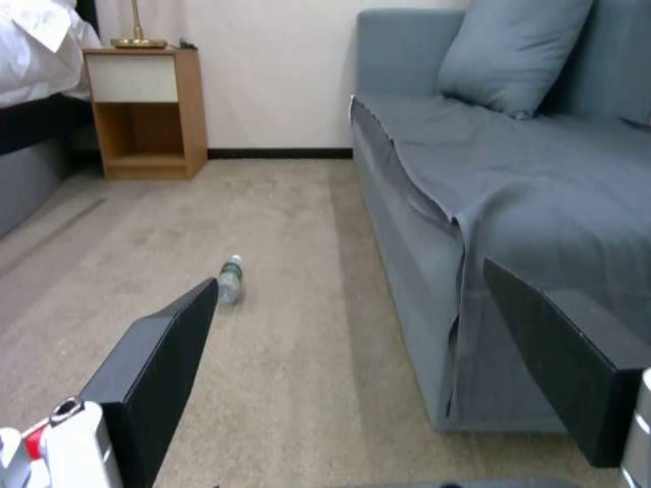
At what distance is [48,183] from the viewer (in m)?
1.37

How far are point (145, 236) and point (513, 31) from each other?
1.32 m

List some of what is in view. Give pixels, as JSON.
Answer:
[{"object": "small clear bottle", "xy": [231, 278]}]

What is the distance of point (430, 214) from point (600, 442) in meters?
0.44

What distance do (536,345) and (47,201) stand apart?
173.1 centimetres

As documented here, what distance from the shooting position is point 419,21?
155.4 centimetres

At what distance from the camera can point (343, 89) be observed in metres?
1.80

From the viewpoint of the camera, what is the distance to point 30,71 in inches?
45.04

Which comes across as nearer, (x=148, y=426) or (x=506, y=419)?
(x=148, y=426)

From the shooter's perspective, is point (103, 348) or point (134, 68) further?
point (134, 68)

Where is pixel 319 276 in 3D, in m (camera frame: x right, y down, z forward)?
(-0.016, 0.076, 0.933)

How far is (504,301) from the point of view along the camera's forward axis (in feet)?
0.39

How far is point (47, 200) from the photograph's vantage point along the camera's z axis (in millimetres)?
1348

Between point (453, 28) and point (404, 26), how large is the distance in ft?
0.74

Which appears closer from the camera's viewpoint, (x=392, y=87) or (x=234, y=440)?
(x=234, y=440)

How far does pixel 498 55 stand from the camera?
1.10 meters

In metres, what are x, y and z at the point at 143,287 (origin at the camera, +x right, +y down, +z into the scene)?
(-0.482, 0.095, 0.883)

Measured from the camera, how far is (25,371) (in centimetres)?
64.9
